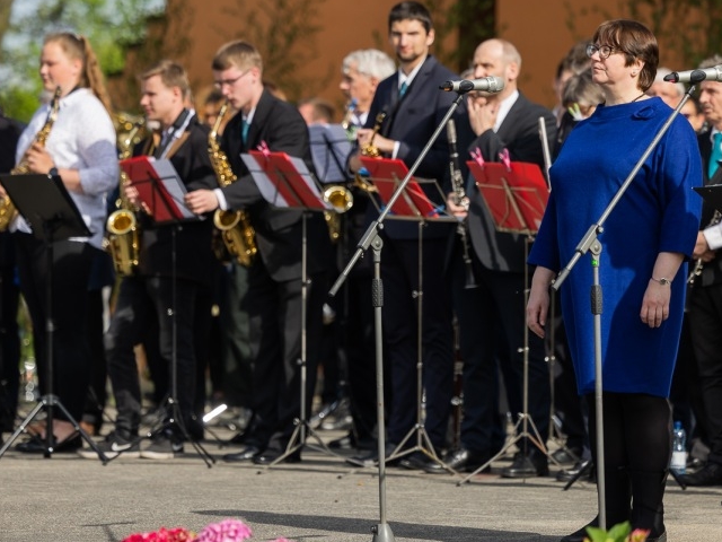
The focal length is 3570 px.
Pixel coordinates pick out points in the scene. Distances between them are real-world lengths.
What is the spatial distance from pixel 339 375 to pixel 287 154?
6.65 m

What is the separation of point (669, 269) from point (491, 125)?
242 inches

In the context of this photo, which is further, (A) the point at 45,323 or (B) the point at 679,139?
(A) the point at 45,323

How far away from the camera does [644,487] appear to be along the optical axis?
12958 mm

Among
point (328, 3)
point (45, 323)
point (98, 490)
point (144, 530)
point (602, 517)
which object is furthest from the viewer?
point (328, 3)

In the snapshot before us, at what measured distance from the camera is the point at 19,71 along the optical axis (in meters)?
44.6

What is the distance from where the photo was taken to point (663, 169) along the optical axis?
501 inches

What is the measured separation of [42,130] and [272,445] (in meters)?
2.23

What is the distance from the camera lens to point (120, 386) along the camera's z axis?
2070 centimetres

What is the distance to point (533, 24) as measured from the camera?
34094 mm

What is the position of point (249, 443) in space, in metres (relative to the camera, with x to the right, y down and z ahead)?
(-0.64, 0.99, 20.48)

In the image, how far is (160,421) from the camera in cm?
2085

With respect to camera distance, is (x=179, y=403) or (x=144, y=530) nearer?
(x=144, y=530)

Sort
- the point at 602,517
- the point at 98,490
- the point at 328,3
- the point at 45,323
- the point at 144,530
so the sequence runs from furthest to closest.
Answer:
the point at 328,3
the point at 45,323
the point at 98,490
the point at 144,530
the point at 602,517

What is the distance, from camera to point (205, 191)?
19.0 meters

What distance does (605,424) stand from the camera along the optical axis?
13168 millimetres

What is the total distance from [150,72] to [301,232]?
4.73 feet

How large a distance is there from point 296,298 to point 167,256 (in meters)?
0.80

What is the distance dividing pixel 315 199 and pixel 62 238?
1.92m

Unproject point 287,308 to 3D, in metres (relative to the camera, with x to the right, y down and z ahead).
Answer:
(-0.41, 0.21, 20.02)

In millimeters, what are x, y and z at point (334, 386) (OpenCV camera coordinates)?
(-192, 838, 25918)

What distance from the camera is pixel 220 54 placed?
1991cm
